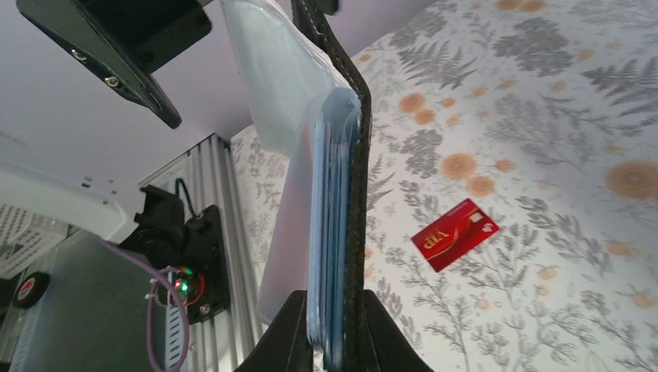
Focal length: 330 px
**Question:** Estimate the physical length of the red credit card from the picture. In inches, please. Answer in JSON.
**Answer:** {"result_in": 3.3}

